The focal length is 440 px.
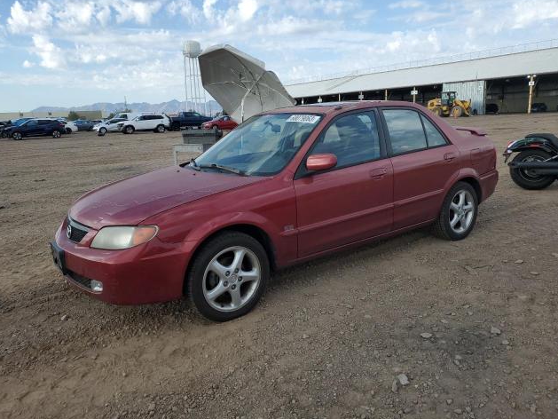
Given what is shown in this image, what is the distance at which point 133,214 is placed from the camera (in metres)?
3.17

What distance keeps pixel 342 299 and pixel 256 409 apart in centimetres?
145

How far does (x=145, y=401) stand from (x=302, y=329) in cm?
120

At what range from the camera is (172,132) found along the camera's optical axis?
114ft

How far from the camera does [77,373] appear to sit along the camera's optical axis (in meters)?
2.87

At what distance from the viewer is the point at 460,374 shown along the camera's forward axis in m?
2.72

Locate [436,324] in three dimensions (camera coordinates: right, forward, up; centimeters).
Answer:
(117, 329, -85)

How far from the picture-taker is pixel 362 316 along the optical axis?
3441mm

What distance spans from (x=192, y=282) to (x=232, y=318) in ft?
1.60

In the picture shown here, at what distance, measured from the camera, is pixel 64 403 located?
259 centimetres

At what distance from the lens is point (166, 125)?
117 feet

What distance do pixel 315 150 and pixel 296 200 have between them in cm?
50

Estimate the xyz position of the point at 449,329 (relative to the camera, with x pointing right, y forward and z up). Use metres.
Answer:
(1.23, 3.20, -0.87)

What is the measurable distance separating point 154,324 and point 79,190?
6828 mm

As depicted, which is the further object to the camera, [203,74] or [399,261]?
[203,74]

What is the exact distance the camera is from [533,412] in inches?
93.8

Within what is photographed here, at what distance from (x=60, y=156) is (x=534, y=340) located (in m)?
18.3

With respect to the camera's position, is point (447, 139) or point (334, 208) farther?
point (447, 139)

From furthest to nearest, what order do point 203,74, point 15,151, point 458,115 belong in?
point 458,115 → point 15,151 → point 203,74

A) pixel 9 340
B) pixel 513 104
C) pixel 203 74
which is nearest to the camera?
pixel 9 340

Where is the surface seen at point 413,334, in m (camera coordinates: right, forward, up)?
(0.96, 3.16, -0.89)

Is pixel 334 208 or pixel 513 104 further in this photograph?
pixel 513 104

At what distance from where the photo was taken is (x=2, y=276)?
4428 millimetres
